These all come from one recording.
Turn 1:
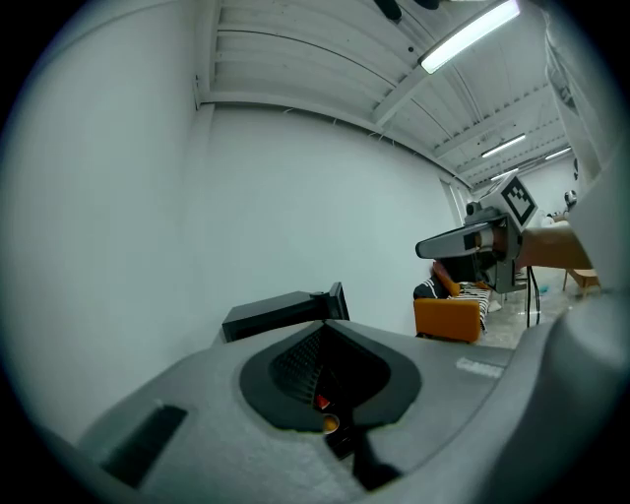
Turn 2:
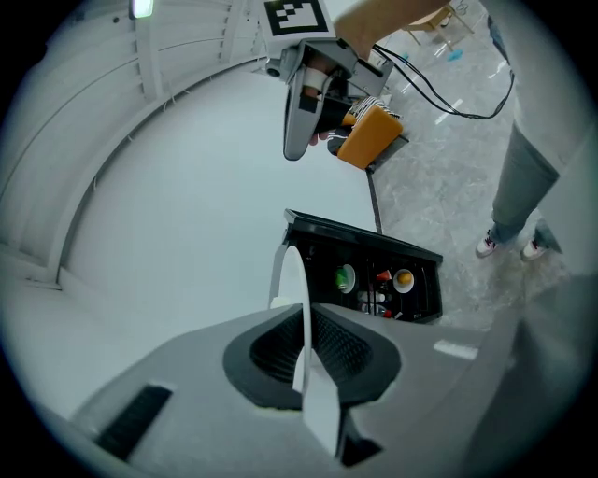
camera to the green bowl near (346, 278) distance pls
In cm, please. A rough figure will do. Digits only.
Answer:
69
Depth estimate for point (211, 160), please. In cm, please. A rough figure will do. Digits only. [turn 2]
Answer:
91
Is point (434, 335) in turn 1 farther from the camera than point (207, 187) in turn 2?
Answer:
Yes.
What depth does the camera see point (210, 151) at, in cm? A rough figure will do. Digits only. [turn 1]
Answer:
82
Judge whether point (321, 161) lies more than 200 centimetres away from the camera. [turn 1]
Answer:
No.
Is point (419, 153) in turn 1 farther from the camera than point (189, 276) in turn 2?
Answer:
Yes.
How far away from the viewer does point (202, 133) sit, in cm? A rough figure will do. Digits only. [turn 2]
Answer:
96
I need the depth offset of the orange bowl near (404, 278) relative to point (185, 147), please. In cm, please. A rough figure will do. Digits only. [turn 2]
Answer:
-13
